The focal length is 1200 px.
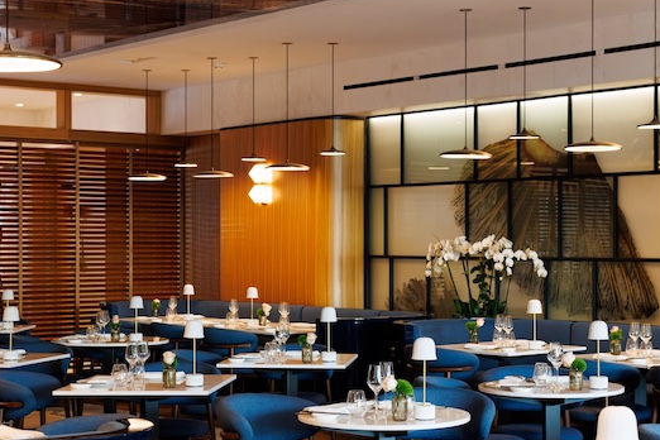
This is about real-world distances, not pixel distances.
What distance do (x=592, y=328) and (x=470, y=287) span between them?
4.83 meters

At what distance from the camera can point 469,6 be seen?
35.0ft

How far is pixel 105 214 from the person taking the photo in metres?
16.5

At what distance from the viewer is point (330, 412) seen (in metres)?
5.87

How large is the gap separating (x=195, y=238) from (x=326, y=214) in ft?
11.6

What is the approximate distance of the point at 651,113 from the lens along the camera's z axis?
1138 cm

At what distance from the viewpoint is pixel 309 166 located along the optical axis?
14.2 metres

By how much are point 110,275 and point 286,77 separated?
3975 mm

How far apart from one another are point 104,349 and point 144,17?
326 centimetres

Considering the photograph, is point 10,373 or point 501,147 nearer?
point 10,373

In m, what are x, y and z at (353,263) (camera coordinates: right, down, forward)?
(0.28, 0.52, 14.35)

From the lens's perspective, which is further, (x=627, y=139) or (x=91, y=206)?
(x=91, y=206)

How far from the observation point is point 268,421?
6.30 meters

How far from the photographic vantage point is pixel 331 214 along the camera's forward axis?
1421 centimetres

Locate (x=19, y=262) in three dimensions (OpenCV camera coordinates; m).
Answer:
(-4.08, 0.56, 15.70)

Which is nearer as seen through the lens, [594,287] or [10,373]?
[10,373]

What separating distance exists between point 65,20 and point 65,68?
9.74ft

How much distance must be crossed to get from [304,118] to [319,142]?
472 millimetres

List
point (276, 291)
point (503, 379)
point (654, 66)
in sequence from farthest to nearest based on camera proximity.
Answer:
1. point (276, 291)
2. point (654, 66)
3. point (503, 379)

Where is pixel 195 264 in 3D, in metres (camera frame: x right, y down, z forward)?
(-1.93, 0.64, 17.09)

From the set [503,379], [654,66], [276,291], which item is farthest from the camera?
[276,291]

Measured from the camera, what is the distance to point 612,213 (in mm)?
11750

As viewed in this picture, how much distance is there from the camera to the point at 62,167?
52.9ft
